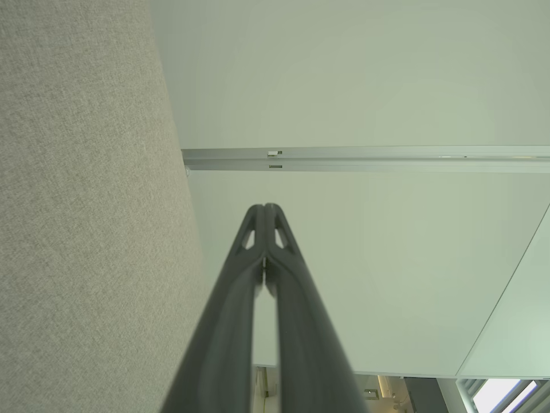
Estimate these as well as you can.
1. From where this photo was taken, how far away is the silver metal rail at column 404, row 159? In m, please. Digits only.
0.680
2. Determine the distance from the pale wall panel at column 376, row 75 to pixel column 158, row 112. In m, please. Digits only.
0.463
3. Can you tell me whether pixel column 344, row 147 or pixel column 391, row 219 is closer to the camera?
pixel column 344, row 147
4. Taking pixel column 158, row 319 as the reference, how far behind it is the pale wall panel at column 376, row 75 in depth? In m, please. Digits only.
0.274
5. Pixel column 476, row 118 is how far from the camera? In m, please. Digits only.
0.629
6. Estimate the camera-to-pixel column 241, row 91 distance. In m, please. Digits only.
0.607
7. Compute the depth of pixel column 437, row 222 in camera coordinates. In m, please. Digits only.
0.774
